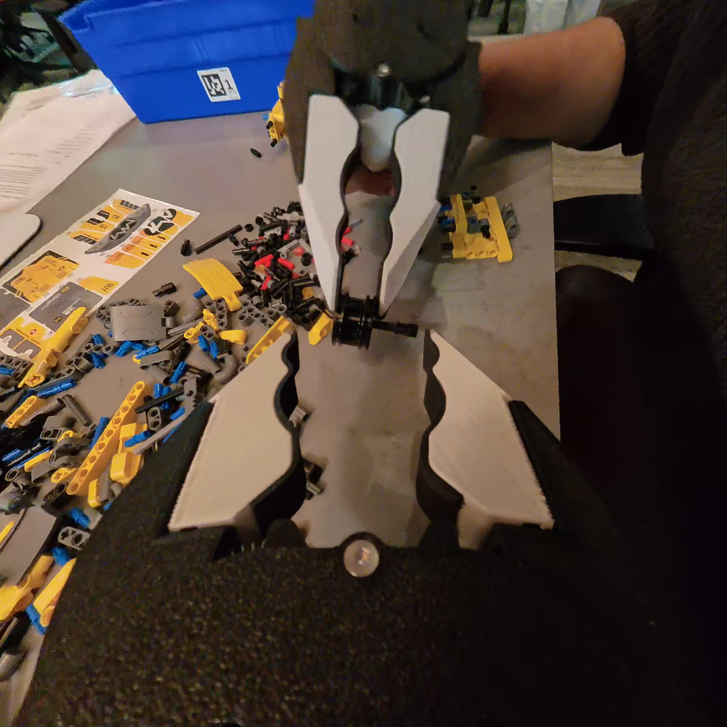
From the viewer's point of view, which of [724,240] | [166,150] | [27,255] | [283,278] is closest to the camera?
[724,240]

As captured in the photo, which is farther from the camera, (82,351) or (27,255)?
(27,255)

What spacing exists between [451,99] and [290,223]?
163mm

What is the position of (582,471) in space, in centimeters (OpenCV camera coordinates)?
(12.3, 6.1, 17.1)

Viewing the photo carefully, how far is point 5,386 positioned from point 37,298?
0.100 m

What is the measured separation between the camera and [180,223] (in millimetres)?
297

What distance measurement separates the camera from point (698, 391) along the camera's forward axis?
0.148 m

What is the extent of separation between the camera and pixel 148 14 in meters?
0.317

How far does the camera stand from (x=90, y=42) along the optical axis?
340 millimetres

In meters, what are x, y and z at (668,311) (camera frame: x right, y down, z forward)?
(0.180, -0.031, 0.180)

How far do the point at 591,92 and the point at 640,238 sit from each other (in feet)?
0.507

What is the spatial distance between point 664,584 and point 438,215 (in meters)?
0.262

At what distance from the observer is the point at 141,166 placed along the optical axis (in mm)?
361

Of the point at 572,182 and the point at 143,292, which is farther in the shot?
the point at 572,182

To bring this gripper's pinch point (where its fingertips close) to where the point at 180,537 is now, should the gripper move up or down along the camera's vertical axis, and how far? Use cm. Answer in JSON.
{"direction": "down", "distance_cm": 4.8}

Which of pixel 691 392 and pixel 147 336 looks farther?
pixel 147 336

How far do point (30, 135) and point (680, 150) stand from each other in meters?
0.739

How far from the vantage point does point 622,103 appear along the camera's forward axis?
10.09 inches

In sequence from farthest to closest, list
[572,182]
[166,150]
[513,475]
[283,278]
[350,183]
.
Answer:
[572,182]
[166,150]
[283,278]
[350,183]
[513,475]

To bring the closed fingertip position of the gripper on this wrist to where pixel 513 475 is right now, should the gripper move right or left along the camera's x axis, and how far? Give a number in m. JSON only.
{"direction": "right", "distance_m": 0.034}

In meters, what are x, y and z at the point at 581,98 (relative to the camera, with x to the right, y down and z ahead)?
(0.185, -0.224, 0.258)

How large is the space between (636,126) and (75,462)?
49.1 cm

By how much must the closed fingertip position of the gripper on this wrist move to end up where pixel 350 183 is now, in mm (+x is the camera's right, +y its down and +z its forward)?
(-9, -107, 54)

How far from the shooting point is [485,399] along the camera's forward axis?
9.3 centimetres

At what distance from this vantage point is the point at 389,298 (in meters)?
0.162

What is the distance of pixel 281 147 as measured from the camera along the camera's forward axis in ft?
1.134

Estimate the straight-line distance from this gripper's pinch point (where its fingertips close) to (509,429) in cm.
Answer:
8.7
